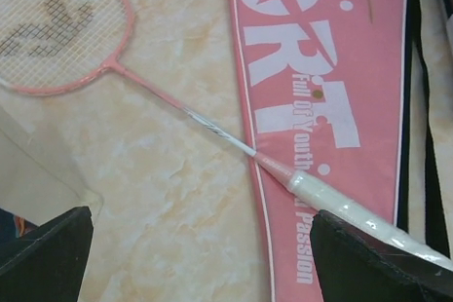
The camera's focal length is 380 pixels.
Determine if the end effector, advanced 70 cm along its pointing direction, would still be short of the pink cover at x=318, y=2.
1. No
2. Yes
1
Compared with the jaws, is the pink cover on the left or the right?
1. right
2. left
1
Is the racket sitting left or right of the fingertips?
1. left
2. right
1
